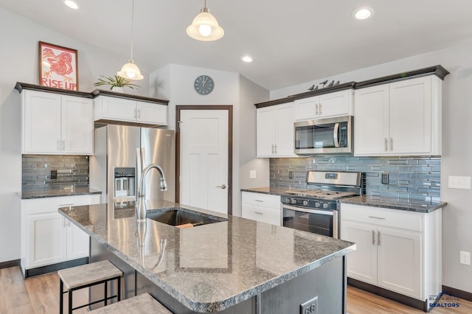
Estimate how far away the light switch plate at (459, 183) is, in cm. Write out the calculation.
Endpoints: (448, 182), (470, 183)
Actual size: about 21.7 cm
Apparent size = sqrt((470 - 448)^2 + (183 - 182)^2) = 22 px
Focal length: about 290 px
Depth = focal length * actual size / apparent size = 290 * 21.7 / 22 = 286.0 cm
